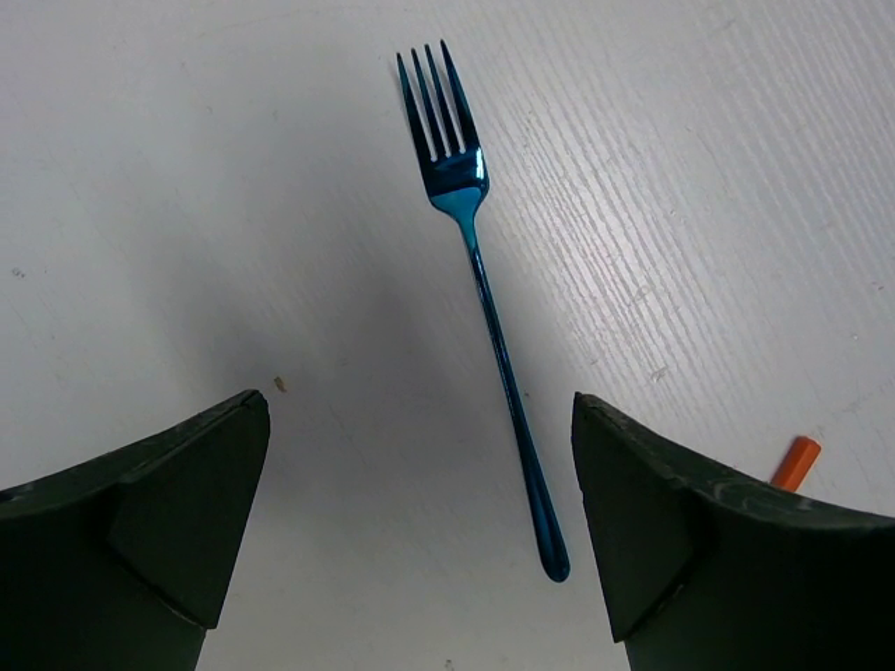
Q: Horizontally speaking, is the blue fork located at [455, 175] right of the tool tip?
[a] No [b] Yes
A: [b]
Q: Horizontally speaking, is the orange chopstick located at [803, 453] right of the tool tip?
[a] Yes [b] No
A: [a]
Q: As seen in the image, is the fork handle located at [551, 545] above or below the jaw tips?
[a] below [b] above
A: [a]
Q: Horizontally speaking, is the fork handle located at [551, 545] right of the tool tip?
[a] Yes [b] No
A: [a]
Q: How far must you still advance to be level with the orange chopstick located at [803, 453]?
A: 0.020 metres
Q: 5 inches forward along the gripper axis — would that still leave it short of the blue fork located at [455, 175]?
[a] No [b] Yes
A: [a]
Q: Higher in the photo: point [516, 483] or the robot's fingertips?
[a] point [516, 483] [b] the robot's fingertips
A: [b]
